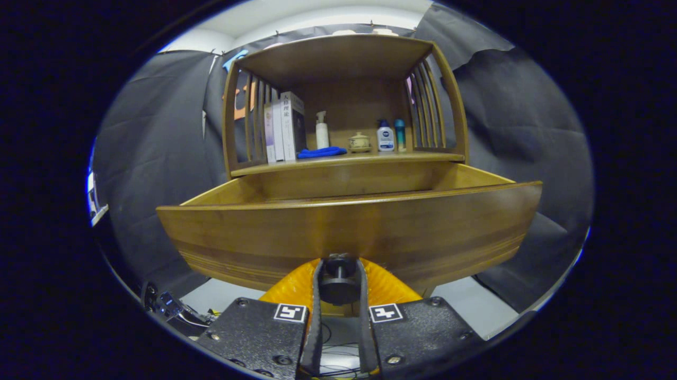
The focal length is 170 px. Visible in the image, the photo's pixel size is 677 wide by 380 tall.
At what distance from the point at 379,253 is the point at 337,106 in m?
0.636

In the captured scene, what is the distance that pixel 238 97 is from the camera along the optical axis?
82.1 centimetres

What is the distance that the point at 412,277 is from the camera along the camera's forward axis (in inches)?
5.51

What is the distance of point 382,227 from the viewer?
0.125 metres

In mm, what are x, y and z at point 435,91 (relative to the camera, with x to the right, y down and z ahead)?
(254, -303, 321)

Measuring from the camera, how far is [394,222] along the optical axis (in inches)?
4.87

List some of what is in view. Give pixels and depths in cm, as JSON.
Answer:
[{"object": "small lidded cup", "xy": [359, 142], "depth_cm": 55.5}, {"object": "teal bottle", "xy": [399, 135], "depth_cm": 58.6}, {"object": "wooden drawer", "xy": [349, 227], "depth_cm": 12.6}, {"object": "wooden countertop", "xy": [349, 160], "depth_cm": 31.5}, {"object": "white spray bottle", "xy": [321, 132], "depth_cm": 59.2}, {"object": "blue cloth", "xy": [320, 153], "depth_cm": 51.1}]

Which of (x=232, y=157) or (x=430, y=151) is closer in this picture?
(x=232, y=157)

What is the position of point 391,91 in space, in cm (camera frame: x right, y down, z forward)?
(20.8, -45.4, 54.9)

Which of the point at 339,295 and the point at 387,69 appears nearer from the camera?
the point at 339,295

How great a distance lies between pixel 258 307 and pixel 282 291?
0.091ft

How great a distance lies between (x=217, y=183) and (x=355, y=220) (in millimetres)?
1223

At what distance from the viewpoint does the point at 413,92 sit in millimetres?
469

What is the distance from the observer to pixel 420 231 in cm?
12.5

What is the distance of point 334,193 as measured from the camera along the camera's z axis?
424 mm

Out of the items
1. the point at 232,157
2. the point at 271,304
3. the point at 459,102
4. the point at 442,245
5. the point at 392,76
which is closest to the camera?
the point at 271,304

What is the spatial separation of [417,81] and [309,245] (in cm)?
60.7

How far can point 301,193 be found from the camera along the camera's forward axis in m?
0.427
